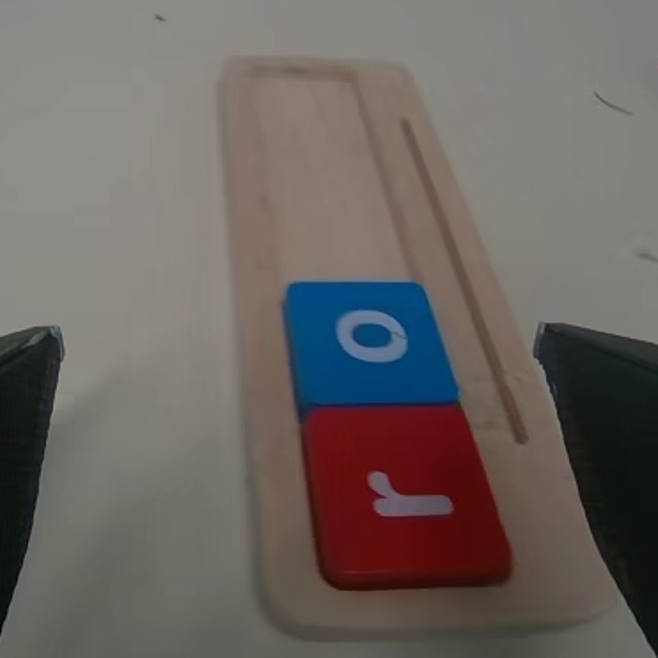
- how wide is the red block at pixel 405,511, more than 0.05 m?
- Nope
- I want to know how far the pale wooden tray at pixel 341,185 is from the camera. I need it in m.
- The camera is 0.191 m from the pale wooden tray at pixel 341,185.
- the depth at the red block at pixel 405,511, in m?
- It's roughly 0.118 m from the lens.
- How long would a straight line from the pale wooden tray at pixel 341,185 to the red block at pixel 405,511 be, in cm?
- Looks like 9.8 cm.
